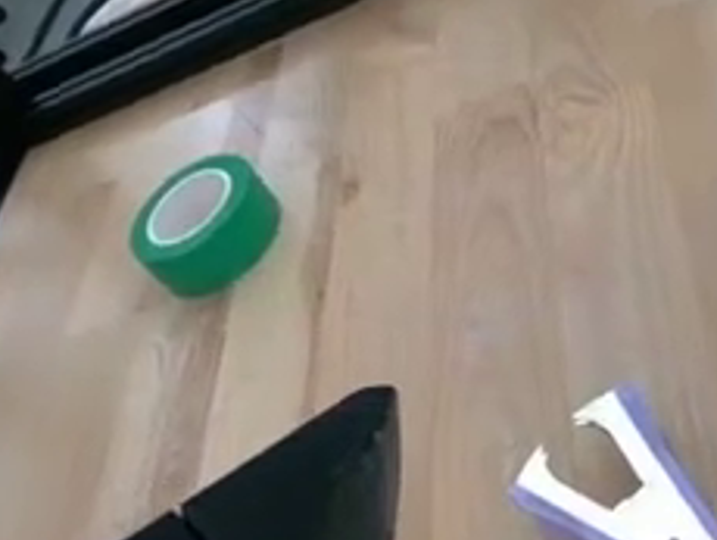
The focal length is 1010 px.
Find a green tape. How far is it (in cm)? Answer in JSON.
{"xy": [207, 226], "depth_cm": 41.4}
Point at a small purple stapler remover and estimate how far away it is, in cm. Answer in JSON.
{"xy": [656, 535], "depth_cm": 25.2}
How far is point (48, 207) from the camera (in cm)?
54.2
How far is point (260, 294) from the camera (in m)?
0.408
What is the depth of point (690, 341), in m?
0.302
